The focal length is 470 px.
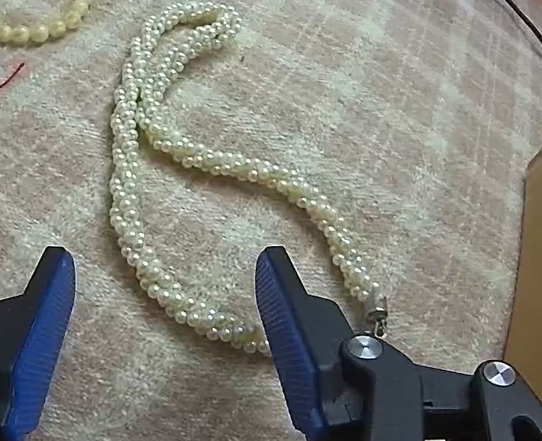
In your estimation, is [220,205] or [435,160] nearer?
[220,205]

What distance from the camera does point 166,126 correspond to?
0.154 m

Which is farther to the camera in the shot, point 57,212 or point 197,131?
point 197,131

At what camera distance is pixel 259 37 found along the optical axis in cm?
18.7

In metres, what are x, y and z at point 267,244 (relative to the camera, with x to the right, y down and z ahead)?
(-0.001, 0.008, 0.150)

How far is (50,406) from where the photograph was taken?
0.363 ft

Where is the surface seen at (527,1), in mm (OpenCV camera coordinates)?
(198, -143, 281)

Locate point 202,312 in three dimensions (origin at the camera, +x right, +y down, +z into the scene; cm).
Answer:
(-1.8, 2.6, 13.1)

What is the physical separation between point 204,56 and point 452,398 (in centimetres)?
14.9

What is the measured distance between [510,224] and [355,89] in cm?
8.9

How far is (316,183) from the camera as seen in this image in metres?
0.165

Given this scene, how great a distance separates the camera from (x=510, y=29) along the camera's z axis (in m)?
0.254

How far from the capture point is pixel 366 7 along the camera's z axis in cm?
21.6

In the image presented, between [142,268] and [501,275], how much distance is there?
0.135 metres

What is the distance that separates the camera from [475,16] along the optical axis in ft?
0.809

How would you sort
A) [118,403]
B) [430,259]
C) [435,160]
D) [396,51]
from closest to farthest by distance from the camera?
[118,403] < [430,259] < [435,160] < [396,51]

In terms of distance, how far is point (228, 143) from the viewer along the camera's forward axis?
16.1 cm

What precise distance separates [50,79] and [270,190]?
89mm

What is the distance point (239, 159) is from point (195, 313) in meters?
0.053

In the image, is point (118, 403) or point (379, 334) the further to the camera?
point (379, 334)

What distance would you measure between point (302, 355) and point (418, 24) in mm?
199

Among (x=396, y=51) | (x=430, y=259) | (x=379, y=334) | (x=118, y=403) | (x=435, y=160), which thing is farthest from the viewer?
(x=396, y=51)

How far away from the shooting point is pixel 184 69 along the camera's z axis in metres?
0.169
